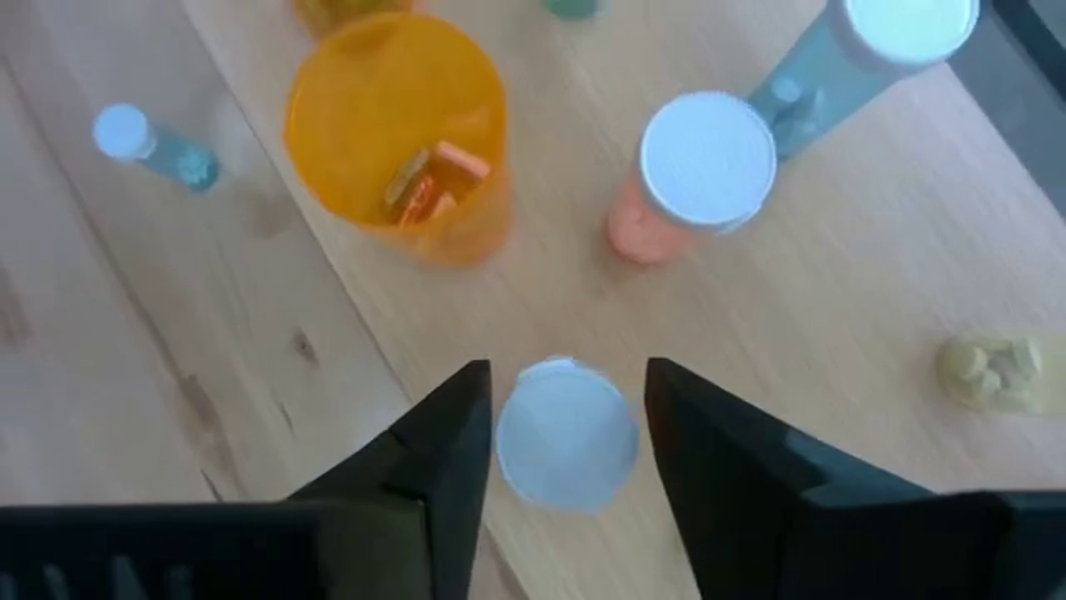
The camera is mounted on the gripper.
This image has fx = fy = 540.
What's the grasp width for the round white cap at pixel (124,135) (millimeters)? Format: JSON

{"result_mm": 28}

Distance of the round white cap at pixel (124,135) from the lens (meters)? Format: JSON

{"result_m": 0.257}

